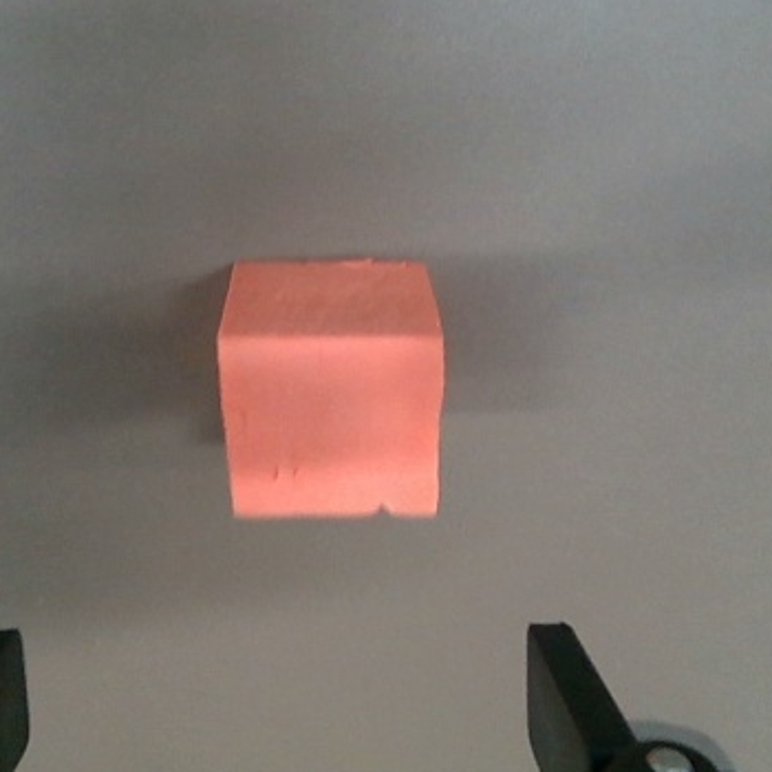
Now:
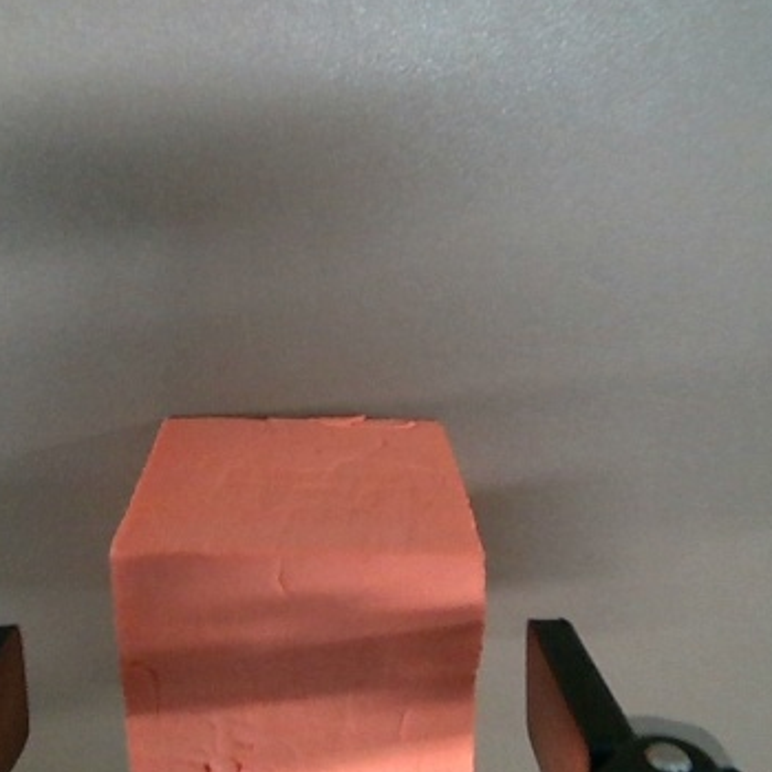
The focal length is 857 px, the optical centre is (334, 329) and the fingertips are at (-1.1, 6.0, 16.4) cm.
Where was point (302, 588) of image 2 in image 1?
[333, 363]
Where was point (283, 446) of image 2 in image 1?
[317, 278]
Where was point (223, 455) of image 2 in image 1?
[278, 283]
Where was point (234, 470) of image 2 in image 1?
[287, 293]
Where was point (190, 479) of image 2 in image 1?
[259, 298]
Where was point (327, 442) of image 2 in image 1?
[347, 276]
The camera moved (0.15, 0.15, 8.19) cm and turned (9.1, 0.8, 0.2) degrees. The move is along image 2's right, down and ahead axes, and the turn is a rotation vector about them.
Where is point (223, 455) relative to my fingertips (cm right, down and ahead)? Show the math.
Same point in image 1: (278, 283)
Lens distortion: small
Corrected for the turn = (278, 283) rotated by (-9.1, -0.8, -0.2) degrees = (266, 420)
Disparity in x = 266 - 223 = 43 px
Pixels from centre = 266 - 334 = -68 px
Depth = (focal length · move right - pixels from centre · move ahead) / disparity = (857 · 0.15 - (-68) · 8.19) / 43 = (128.55 - (-556.92)) / 43 = 685.47 / 43 = 15.9 cm
Right of the camera = (x - centre x) · depth / focal length = (223 - 334) · 15.9 / 857 = -2.1 cm
Down from the camera = (y - centre y) · depth / focal length = (455 - 329) · 15.9 / 857 = 2.3 cm
Offset = (right, down, depth) - fingertips = (-2.1, 2.3, 15.9) - (-1.1, 6.0, 16.4) = (-1.0, -3.7, -0.5) cm
Is that point where the fingertips would close? no
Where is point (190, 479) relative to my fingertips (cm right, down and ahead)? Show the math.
Same point in image 1: (259, 298)
Lens distortion: small
Corrected for the turn = (259, 298) rotated by (-9.1, -0.8, -0.2) degrees = (246, 435)
Disparity in x = 246 - 190 = 56 px
Pixels from centre = 246 - 334 = -88 px
Depth = (focal length · move right - pixels from centre · move ahead) / disparity = (857 · 0.15 - (-88) · 8.19) / 56 = (128.55 - (-720.72)) / 56 = 849.27 / 56 = 15.2 cm
Right of the camera = (x - centre x) · depth / focal length = (190 - 334) · 15.2 / 857 = -2.6 cm
Down from the camera = (y - centre y) · depth / focal length = (479 - 329) · 15.2 / 857 = 2.7 cm
Offset = (right, down, depth) - fingertips = (-2.6, 2.7, 15.2) - (-1.1, 6.0, 16.4) = (-1.5, -3.3, -1.2) cm
Is that point where the fingertips would close? no
